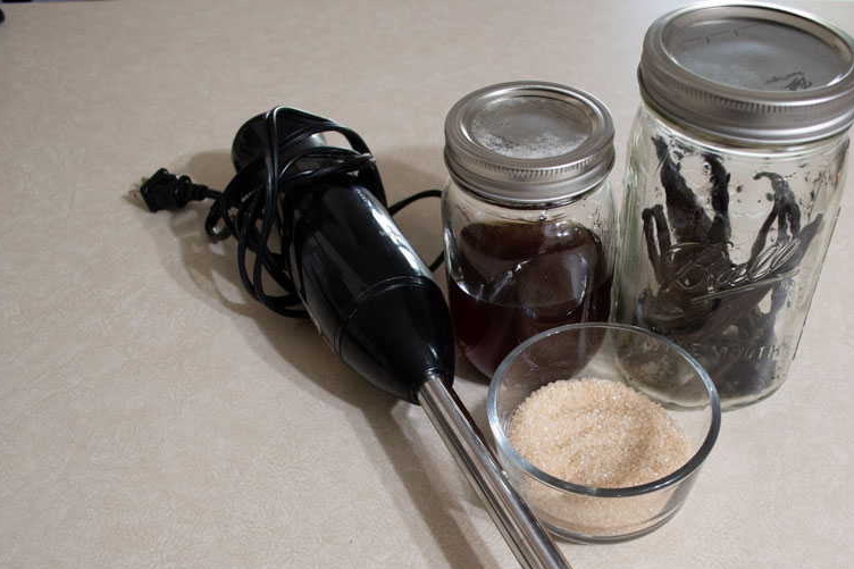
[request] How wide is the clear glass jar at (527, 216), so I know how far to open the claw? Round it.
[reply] 0.08 meters
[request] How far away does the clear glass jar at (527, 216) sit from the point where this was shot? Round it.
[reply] 0.55 meters
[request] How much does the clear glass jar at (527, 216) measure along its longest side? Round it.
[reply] 0.13 meters
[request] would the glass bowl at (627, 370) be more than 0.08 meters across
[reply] Yes
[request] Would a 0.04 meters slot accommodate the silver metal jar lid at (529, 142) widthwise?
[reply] No
